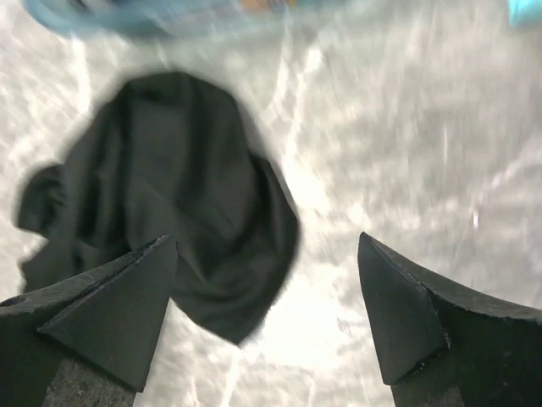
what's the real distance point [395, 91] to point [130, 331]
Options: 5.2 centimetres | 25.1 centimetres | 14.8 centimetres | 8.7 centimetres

25.1 centimetres

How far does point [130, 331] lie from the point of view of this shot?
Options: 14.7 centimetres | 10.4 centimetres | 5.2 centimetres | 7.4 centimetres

10.4 centimetres

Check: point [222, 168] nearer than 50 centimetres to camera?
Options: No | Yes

Yes

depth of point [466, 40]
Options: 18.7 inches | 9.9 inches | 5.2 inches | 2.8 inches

9.9 inches

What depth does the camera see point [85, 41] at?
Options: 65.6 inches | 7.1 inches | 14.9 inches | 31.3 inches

14.9 inches

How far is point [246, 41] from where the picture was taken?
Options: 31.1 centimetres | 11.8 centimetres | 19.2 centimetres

31.1 centimetres

